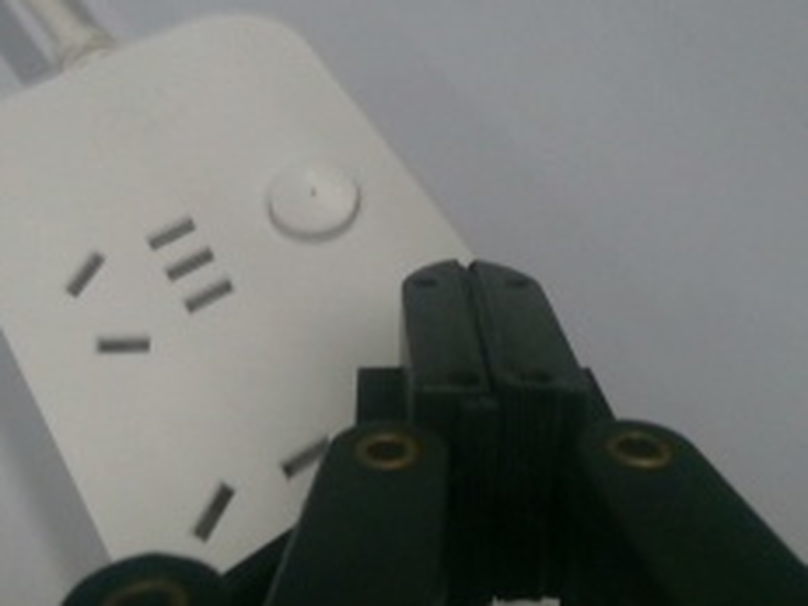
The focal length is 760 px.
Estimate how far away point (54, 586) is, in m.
0.127
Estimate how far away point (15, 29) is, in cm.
17.8
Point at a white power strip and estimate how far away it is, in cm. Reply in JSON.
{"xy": [169, 281], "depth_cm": 11.8}
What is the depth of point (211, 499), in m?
0.104
